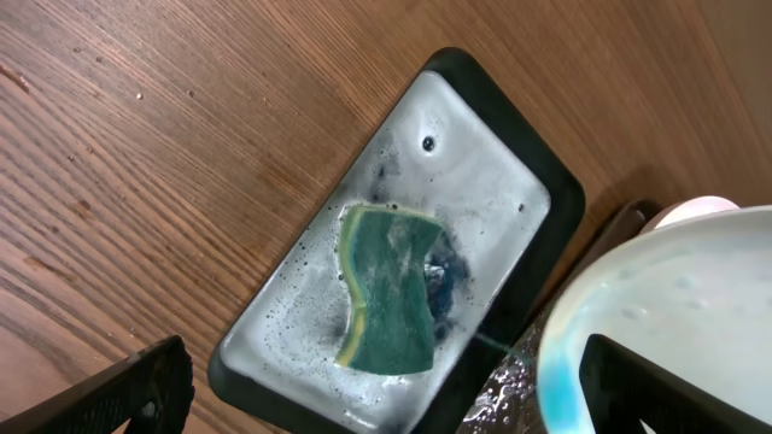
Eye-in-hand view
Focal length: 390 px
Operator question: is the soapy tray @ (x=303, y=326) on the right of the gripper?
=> no
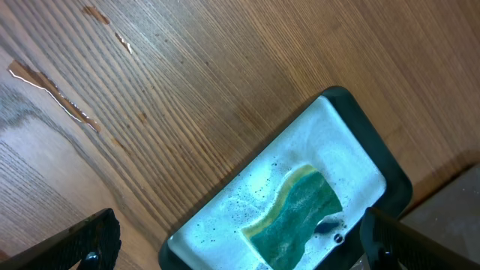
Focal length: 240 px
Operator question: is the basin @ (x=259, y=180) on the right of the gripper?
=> yes
